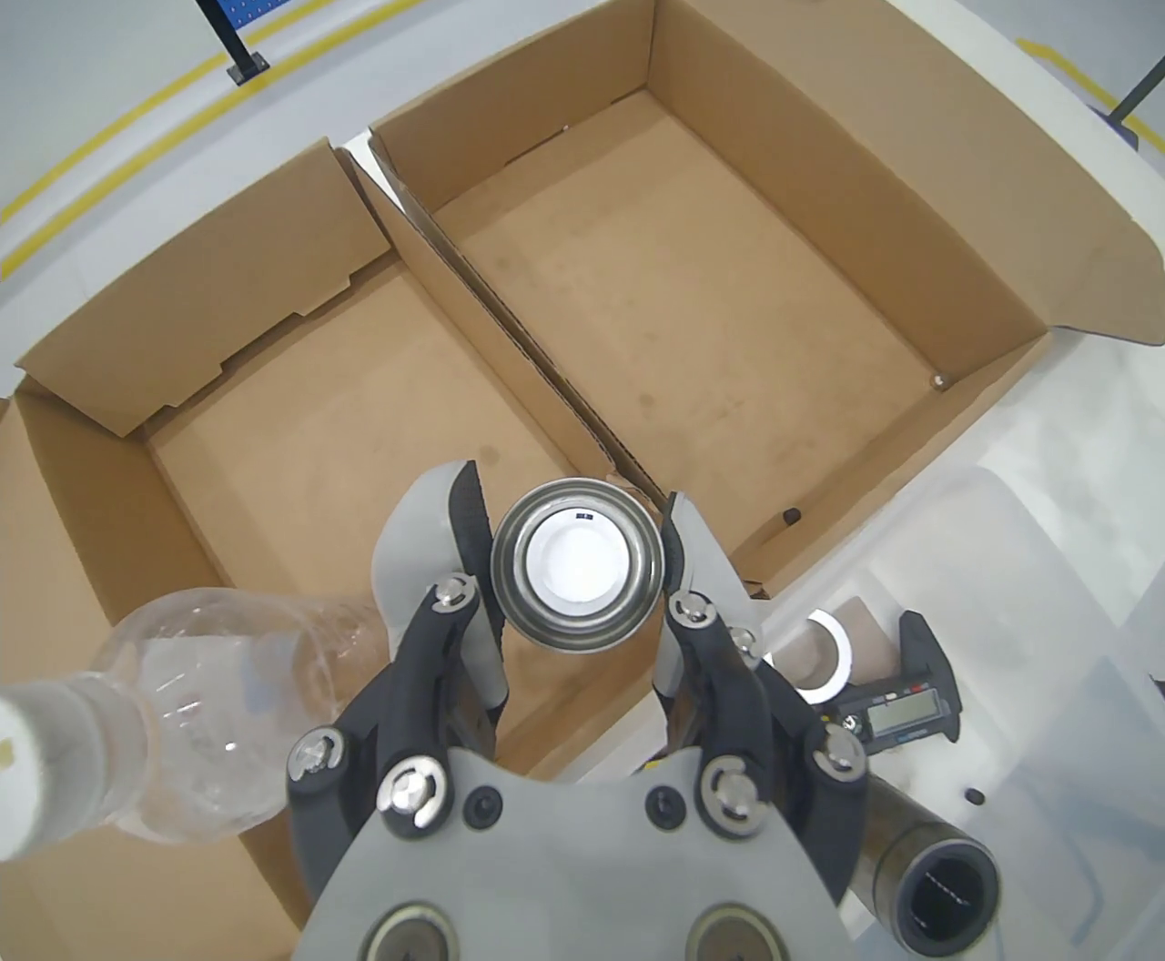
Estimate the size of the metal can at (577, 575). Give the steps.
Actual size ≈ 4.5 cm
Edge pixels: (577, 478), (577, 652)
Apparent size = 652 - 478 = 174 px
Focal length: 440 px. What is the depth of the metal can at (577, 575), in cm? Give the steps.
Distance = focal length · actual size / apparent size = 440 · 4.5 / 174 = 11.4 cm
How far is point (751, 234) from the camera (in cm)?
28.7
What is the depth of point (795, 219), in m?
0.282
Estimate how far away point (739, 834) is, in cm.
5.4
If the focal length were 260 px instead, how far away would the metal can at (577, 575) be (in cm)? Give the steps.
Distance = focal length · actual size / apparent size = 260 · 4.5 / 174 = 6.7 cm
